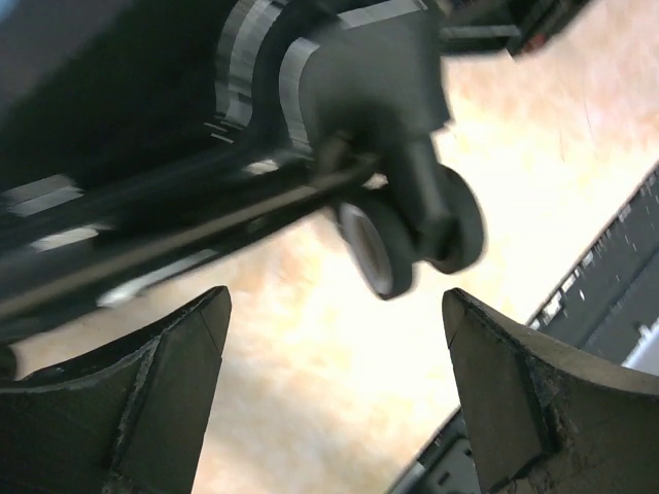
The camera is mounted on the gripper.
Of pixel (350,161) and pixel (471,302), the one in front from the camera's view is pixel (471,302).
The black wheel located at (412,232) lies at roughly 17.4 centimetres from the camera.
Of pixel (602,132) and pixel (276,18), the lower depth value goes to pixel (276,18).
